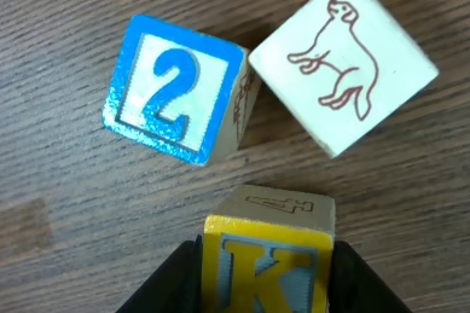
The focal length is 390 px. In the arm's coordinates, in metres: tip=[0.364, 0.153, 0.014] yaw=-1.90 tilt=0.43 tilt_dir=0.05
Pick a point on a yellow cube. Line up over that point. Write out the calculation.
Yellow cube: at (267, 243)
Where the gripper would land: (264, 260)
Error right in the image ~ 0.002 m
Error up in the image ~ 0.007 m
Image right, in the arm's axes = (cos(yaw), sin(yaw)) = (cos(-1.90), sin(-1.90)) = (-0.323, -0.946)
Image up, in the arm's axes = (-sin(yaw), cos(yaw)) = (0.946, -0.323)
Move = error right * image right + error up * image up = 0.002 * (-0.323, -0.946) + 0.007 * (0.946, -0.323) = (0.006, -0.004) m
Goal = tip + move = (0.364, 0.153) + (0.006, -0.004) = (0.370, 0.149) m
Distance to move = sqrt(0.006**2 + (-0.004)**2) = 0.007 m
Lined up already (within 0.02 m)? 0.007 < 0.02, so yes
